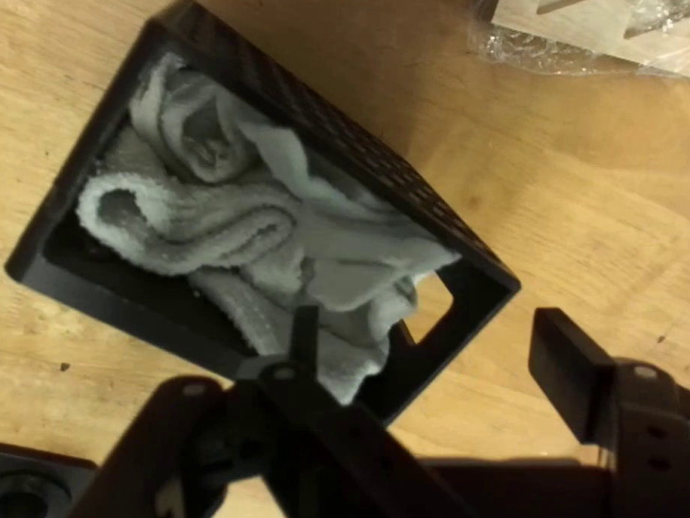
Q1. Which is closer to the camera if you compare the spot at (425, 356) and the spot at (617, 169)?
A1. the spot at (425, 356)

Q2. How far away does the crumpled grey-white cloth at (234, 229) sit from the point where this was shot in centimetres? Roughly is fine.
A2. 17 cm

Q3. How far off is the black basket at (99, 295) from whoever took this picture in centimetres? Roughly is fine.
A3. 15 cm

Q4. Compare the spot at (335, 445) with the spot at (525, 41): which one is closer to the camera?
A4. the spot at (335, 445)

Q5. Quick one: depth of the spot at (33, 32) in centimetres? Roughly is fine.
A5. 23 cm

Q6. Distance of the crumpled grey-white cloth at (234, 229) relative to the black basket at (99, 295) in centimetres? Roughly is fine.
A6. 4 cm

